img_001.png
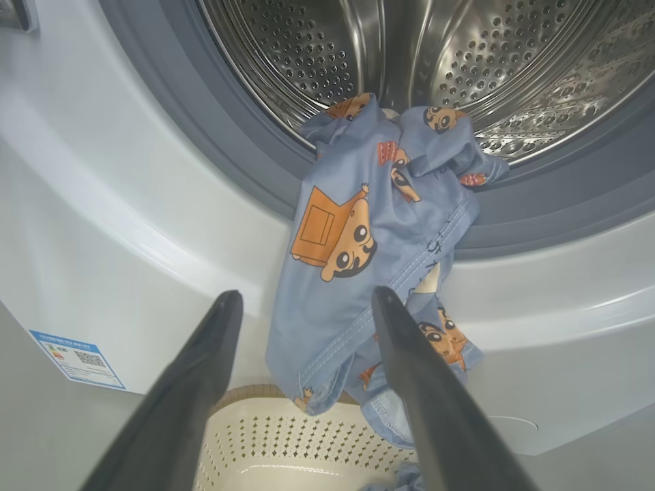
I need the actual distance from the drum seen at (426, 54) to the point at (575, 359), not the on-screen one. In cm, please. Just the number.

40.9

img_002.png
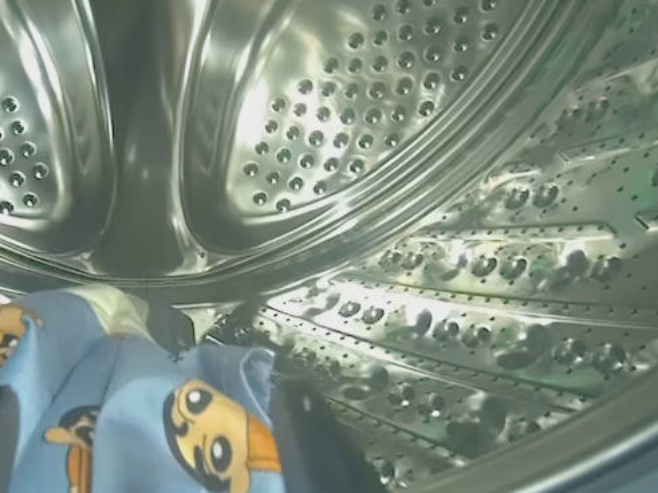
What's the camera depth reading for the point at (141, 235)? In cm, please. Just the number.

43.8

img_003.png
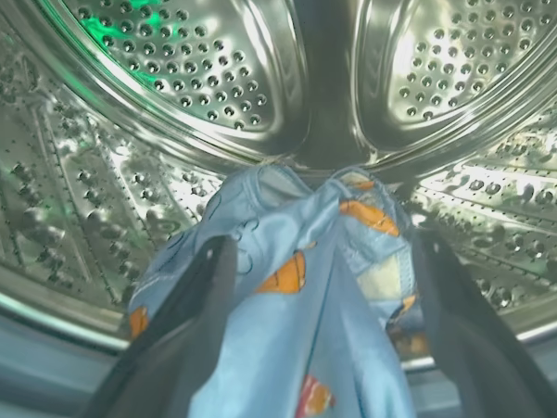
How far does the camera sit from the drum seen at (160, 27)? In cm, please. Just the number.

40.6

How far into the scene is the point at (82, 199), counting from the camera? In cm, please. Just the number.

36.1

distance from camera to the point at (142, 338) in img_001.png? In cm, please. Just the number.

29.2

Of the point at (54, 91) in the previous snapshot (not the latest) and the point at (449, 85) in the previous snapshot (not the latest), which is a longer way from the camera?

point at (449, 85) in the previous snapshot (not the latest)

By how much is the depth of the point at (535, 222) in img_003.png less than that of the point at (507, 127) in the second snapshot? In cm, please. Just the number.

10.9

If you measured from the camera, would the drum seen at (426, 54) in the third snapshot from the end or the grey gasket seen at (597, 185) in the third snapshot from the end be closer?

grey gasket

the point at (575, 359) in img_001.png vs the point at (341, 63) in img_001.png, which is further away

point at (341, 63) in img_001.png

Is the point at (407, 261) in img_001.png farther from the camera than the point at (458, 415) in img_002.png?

Nope

